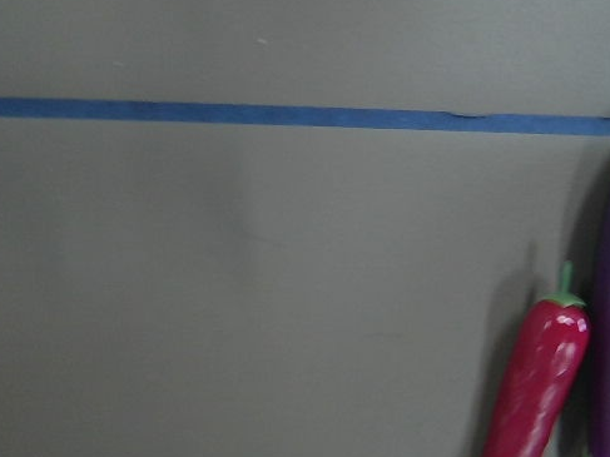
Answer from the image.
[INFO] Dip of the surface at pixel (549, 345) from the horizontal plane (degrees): 20 degrees
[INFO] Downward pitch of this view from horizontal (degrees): 86 degrees
